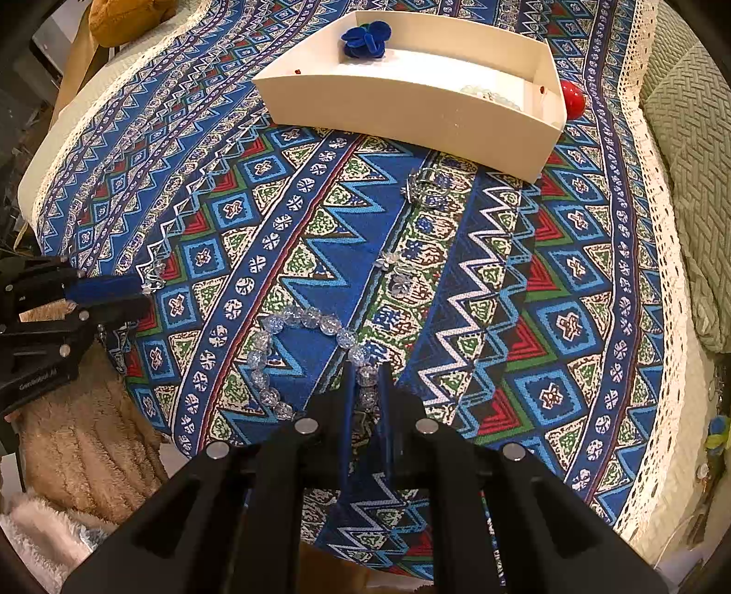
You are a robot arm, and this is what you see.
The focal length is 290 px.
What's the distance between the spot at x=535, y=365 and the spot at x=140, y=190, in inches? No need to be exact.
About 13 in, straight-line.
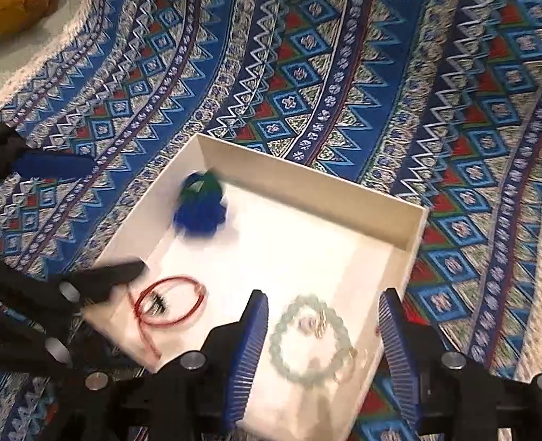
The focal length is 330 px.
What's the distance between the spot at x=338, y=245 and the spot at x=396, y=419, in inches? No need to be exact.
About 6 in, straight-line.
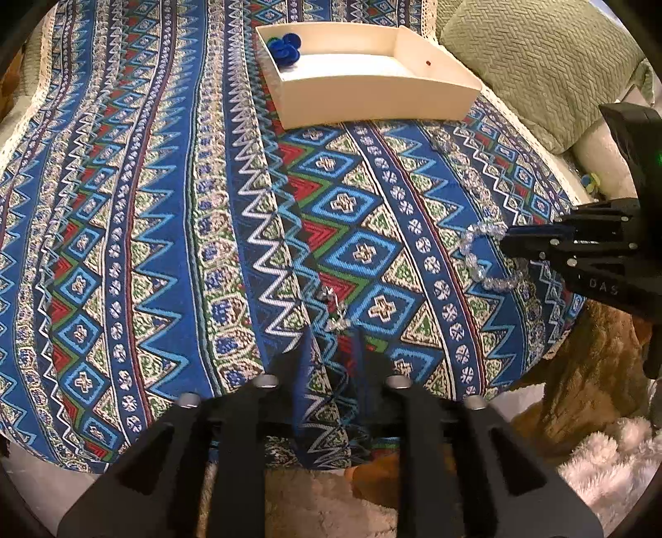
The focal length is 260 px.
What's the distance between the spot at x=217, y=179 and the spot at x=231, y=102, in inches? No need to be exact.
About 4 in, straight-line.
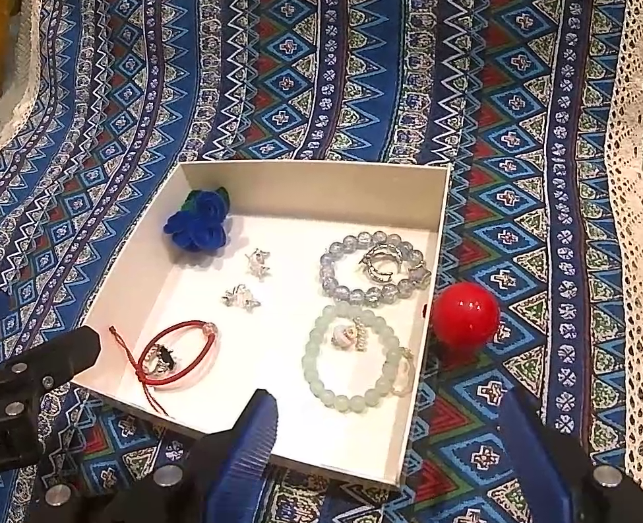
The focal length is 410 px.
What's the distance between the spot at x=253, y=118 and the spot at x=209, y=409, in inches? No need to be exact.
About 11 in, straight-line.
